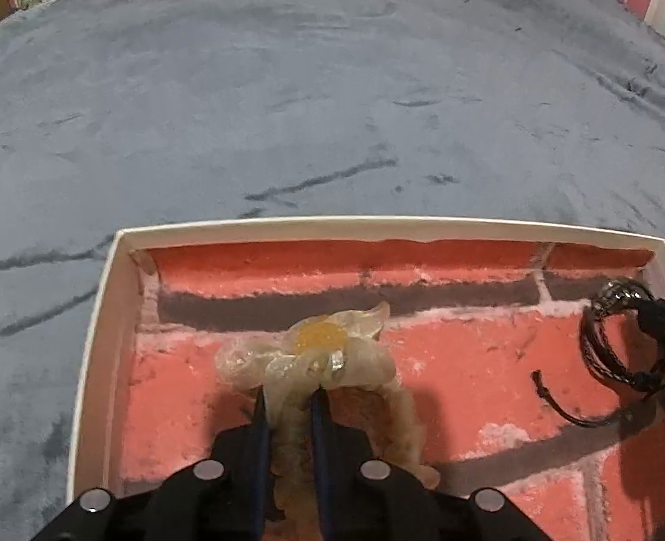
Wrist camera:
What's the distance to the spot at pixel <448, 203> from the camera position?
21.3 centimetres
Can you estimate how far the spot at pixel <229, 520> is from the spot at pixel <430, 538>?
3.9 centimetres
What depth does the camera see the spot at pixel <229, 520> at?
5.9 centimetres
